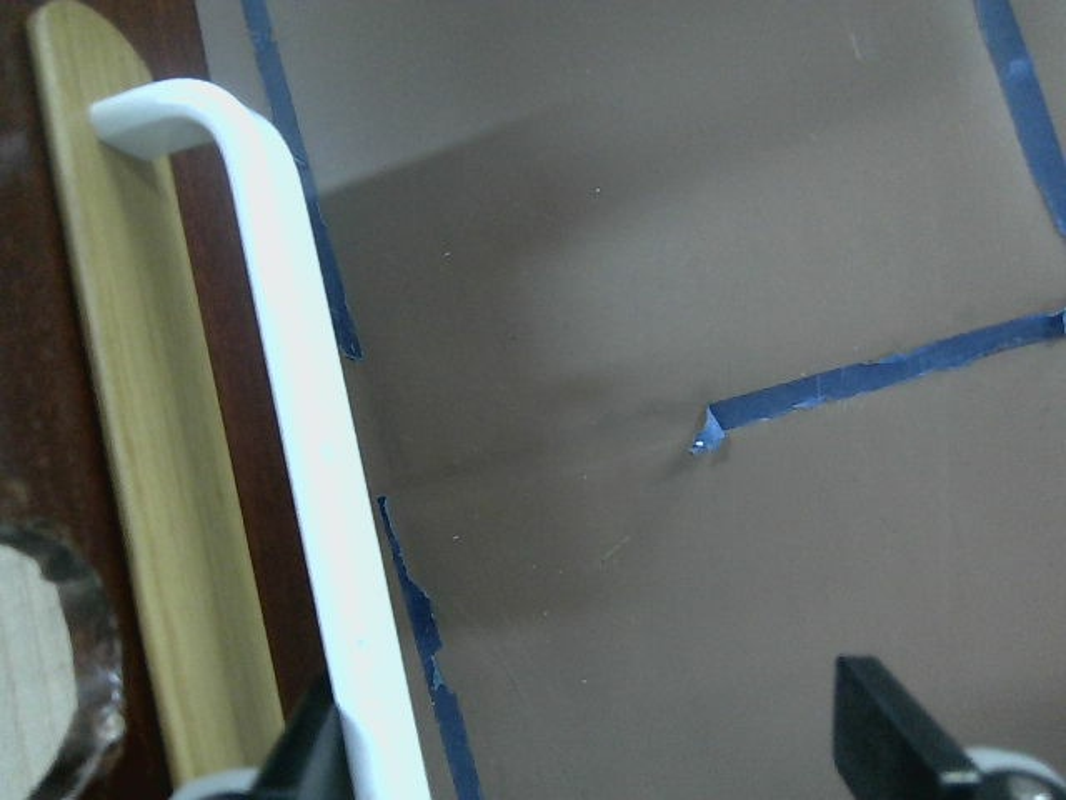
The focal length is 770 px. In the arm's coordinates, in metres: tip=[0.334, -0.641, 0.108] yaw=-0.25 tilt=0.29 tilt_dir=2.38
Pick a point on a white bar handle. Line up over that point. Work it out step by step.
White bar handle: pixel (154, 120)
Spot straight below the gripper: (652, 585)
Gap right in the picture: about -0.077 m
Gap up in the picture: about 0.113 m
Picture right, in the arm's axes = (cos(yaw), sin(yaw)) = (cos(-0.25), sin(-0.25)) = (0.969, -0.247)
Picture up, in the arm's axes = (-sin(yaw), cos(yaw)) = (0.247, 0.969)
Move = gap right * picture right + gap up * picture up = -0.077 * (0.969, -0.247) + 0.113 * (0.247, 0.969) = (-0.047, 0.129) m
Goal = tip + move = (0.334, -0.641) + (-0.047, 0.129) = (0.287, -0.512) m
Length of the move = sqrt((-0.047)^2 + 0.129^2) = 0.137 m
Already lined up (within 0.02 m)? 0.137 >= 0.02, so no
